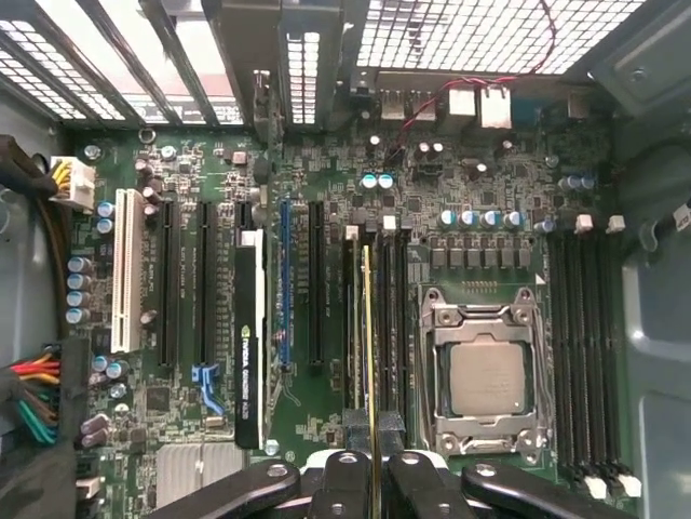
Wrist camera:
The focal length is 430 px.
<question>The CPU socket: how wide? Tell me briefly.</question>
<answer>It measures about 3.0 inches.</answer>
<question>Quick one: depth of the motherboard? Tell me briefly.</question>
<answer>9.2 inches, roughly.</answer>
